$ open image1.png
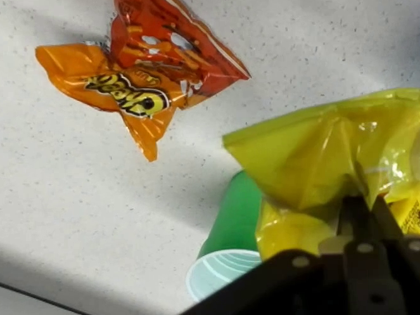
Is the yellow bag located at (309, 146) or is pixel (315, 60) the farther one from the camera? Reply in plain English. It's pixel (315, 60).
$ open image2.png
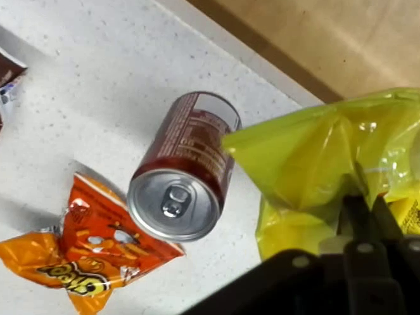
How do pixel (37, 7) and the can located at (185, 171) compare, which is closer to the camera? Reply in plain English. Closer: the can located at (185, 171)
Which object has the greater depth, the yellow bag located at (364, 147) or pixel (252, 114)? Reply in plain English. Pixel (252, 114) sits farther back.
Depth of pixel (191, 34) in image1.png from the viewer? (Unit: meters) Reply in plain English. Roughly 0.339 m.
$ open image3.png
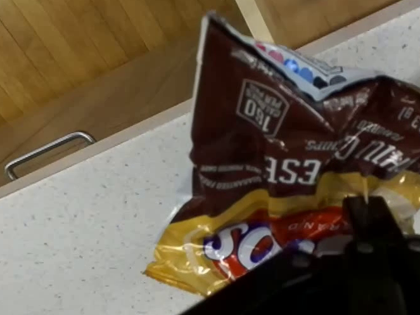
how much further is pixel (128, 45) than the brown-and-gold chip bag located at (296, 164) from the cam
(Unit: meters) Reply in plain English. Around 1.042 m, I think.
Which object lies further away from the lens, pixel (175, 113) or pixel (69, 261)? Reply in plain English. It's pixel (69, 261).
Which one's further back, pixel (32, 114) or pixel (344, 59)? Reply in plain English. Pixel (32, 114) is further.
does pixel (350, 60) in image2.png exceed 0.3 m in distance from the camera yes
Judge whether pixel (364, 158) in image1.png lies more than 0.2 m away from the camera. no
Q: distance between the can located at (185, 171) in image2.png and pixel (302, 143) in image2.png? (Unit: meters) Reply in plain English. My estimate is 0.109 m.
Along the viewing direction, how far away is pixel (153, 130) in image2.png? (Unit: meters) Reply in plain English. It's 0.373 m away.
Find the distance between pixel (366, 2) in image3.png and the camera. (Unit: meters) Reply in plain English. Estimated at 0.402 m.
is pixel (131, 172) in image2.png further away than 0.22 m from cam yes
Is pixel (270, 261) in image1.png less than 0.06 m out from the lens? no
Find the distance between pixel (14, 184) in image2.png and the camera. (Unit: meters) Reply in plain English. Pixel (14, 184) in image2.png sits about 0.428 m away.
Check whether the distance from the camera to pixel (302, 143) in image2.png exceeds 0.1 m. yes
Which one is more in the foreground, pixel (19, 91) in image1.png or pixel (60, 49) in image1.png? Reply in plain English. Pixel (60, 49) in image1.png, it seems.
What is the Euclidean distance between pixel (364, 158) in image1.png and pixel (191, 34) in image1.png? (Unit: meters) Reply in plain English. Close to 0.216 m.
